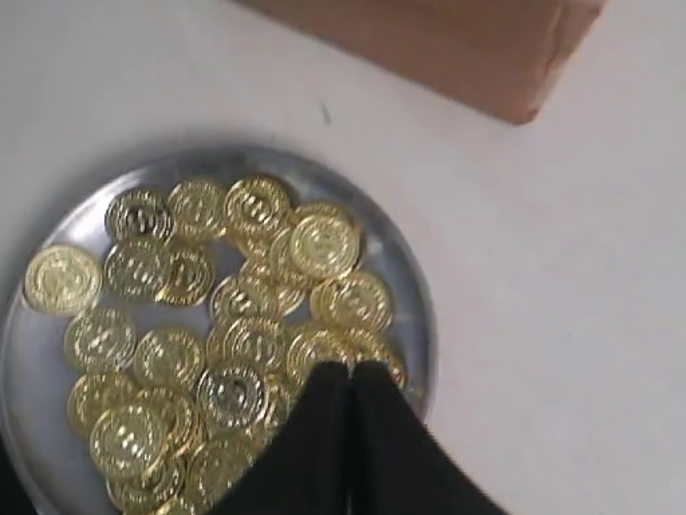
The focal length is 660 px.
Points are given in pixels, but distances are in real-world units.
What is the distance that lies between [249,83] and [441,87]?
0.340 feet

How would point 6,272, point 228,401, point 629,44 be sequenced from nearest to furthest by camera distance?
1. point 228,401
2. point 6,272
3. point 629,44

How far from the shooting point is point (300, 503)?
75 mm

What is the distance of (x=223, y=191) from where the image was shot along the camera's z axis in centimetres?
33.2

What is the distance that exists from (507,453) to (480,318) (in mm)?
62

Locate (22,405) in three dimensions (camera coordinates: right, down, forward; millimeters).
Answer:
(-144, 66, 304)

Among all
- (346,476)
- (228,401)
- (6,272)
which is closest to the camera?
(346,476)

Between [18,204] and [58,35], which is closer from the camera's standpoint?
[18,204]

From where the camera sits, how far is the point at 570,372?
31.2 centimetres

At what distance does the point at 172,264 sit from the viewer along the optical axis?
32.4 cm

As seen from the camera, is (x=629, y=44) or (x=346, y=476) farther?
(x=629, y=44)

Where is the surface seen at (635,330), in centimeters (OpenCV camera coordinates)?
(13.9, 3.4, 31.7)

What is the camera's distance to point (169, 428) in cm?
30.3

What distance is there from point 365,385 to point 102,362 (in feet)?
0.784

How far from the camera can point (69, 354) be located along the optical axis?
314 millimetres

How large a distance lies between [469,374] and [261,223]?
0.123 m

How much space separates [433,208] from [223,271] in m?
0.110

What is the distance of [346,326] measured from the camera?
1.026 feet

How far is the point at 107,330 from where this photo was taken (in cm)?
31.8

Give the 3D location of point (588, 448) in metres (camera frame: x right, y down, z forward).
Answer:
(0.110, 0.085, 0.302)

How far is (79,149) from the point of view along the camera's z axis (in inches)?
13.67

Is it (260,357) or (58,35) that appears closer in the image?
(260,357)

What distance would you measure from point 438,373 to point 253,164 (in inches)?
5.41
